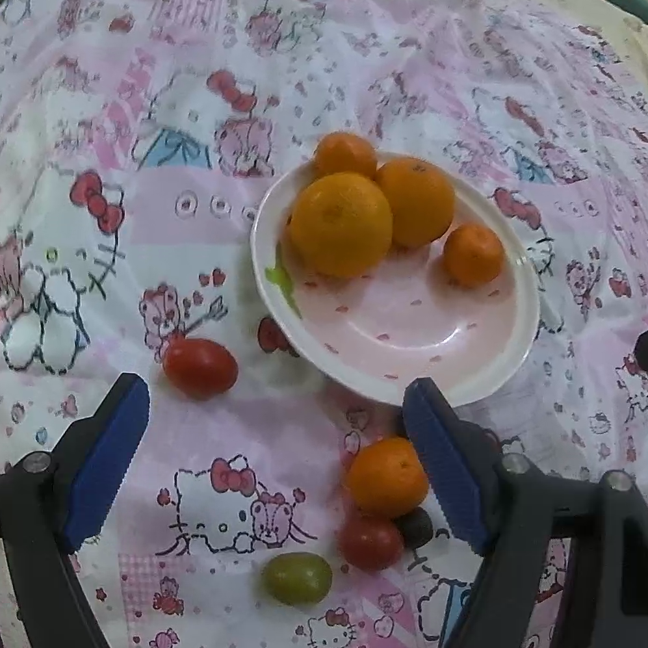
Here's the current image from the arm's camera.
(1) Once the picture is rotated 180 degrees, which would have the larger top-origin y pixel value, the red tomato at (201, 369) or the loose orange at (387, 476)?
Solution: the red tomato
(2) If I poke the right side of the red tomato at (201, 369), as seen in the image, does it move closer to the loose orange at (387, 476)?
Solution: no
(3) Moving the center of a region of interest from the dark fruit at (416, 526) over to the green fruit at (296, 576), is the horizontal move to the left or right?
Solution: left
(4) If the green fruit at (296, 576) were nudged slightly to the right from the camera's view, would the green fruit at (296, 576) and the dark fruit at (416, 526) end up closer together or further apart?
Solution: closer together
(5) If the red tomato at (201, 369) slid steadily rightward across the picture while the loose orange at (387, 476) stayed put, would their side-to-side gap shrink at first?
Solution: yes
